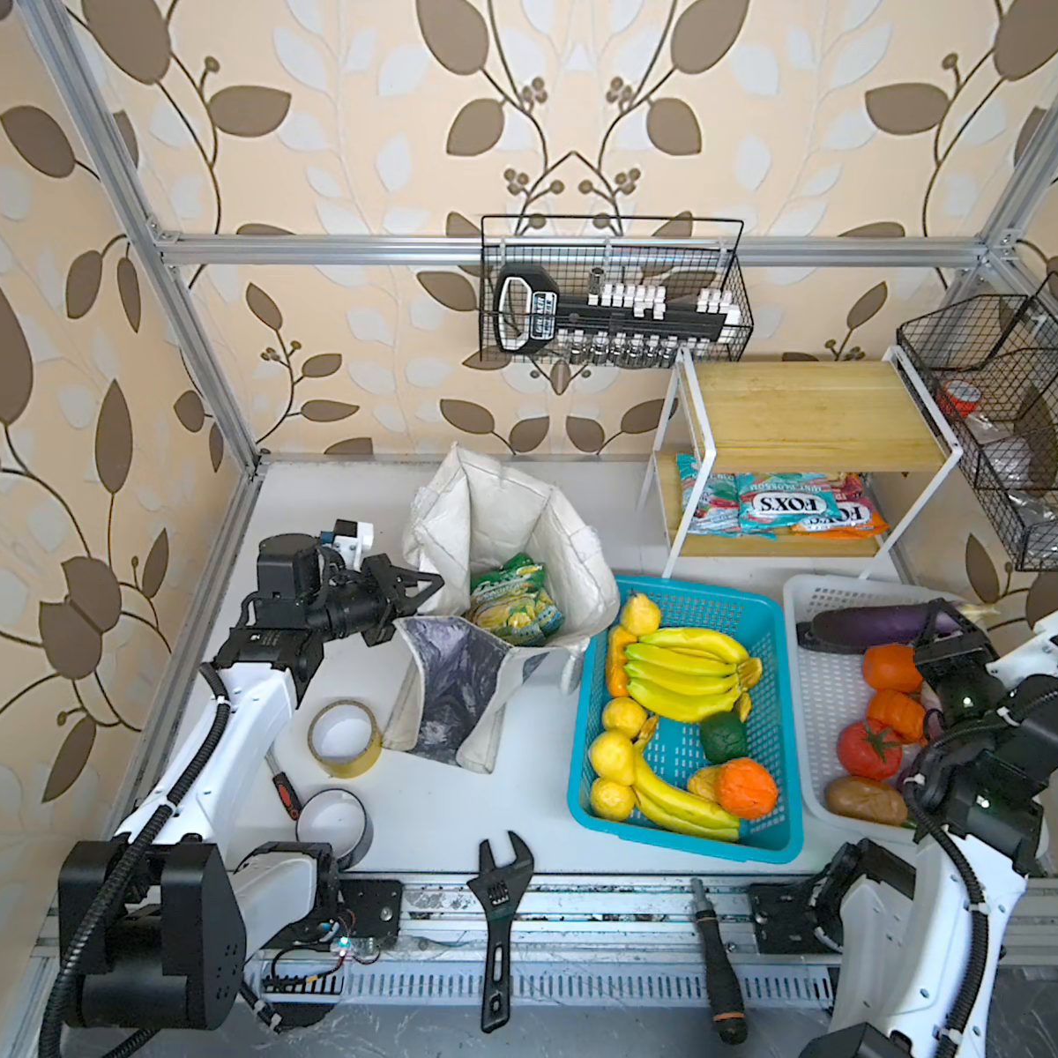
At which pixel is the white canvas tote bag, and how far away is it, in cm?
(529, 584), 91.2 cm
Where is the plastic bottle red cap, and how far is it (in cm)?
(996, 431), 83.5 cm
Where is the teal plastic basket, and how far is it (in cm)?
(752, 612), 91.2 cm
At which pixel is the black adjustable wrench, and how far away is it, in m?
(497, 888), 0.763 m
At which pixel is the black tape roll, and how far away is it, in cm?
(346, 863), 79.7 cm
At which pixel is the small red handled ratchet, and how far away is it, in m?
(288, 796), 0.833 m
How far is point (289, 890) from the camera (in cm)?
60.4
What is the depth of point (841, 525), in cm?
90.3
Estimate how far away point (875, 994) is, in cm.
53.5
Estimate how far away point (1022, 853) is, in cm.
51.9
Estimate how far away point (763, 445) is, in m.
0.79
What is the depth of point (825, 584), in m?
0.94
